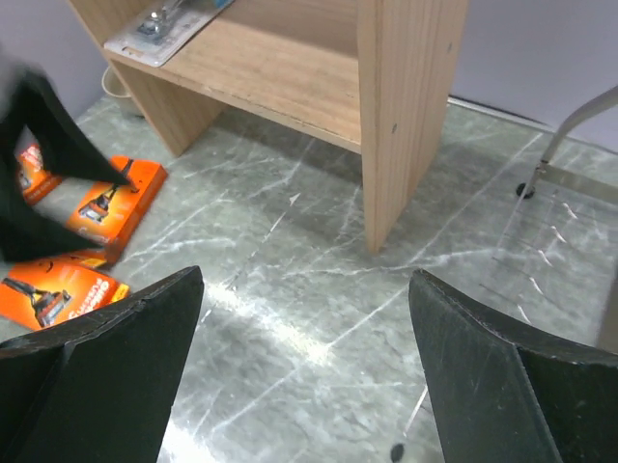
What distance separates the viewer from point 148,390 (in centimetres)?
10.3

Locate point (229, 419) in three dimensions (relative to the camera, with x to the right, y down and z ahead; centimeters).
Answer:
(-10.1, 22.2, 44.0)

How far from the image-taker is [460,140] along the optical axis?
0.599m

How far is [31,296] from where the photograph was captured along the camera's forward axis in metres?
0.533

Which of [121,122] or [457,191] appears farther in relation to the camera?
[121,122]

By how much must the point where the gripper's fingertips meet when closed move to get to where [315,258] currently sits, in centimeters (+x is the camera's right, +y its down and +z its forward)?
(0.4, 2.2, 38.0)

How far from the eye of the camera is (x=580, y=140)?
22.47 inches

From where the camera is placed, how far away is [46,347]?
0.070 m

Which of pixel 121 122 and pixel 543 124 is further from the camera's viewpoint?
pixel 121 122

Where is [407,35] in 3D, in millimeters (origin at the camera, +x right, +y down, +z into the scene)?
(67, -143, 278)

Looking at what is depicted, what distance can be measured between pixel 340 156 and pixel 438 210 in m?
0.179

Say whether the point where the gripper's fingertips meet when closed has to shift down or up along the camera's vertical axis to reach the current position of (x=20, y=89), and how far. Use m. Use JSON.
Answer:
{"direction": "up", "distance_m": 0.119}

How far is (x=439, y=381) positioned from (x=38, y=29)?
0.864m

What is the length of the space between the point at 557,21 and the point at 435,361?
0.548m

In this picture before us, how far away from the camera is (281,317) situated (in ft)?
1.617

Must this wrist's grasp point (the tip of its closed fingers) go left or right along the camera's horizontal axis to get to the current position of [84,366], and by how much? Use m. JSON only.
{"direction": "left", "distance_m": 0.041}

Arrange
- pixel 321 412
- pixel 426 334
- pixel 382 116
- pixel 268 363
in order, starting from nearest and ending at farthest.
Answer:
pixel 426 334 < pixel 382 116 < pixel 321 412 < pixel 268 363

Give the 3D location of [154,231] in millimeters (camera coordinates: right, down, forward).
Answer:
(-252, 4, 588)

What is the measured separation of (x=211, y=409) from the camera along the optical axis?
17.63 inches

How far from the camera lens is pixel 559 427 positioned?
59 millimetres

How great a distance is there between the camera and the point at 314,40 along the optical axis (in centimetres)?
42.3

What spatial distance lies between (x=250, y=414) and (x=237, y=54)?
16.34 inches

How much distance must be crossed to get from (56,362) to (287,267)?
1.511 feet

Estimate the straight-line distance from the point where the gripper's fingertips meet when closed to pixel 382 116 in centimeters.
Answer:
20.4

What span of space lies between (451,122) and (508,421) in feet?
2.020

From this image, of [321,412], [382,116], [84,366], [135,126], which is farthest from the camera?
[135,126]

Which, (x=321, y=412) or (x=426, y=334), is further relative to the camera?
(x=321, y=412)
